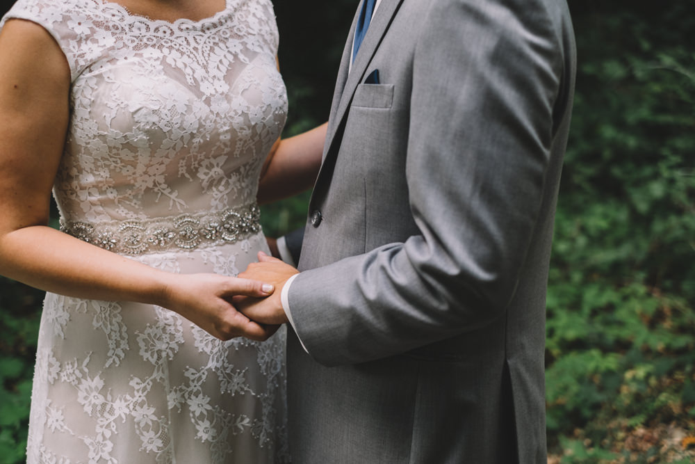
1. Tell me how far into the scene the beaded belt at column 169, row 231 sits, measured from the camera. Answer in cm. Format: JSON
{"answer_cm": 139}
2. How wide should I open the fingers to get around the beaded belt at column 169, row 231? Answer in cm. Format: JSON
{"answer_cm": 5}
